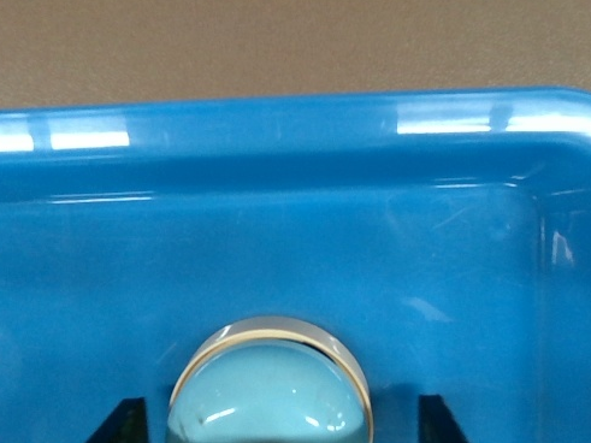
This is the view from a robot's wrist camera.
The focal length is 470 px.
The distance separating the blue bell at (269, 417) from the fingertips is 2 inches.
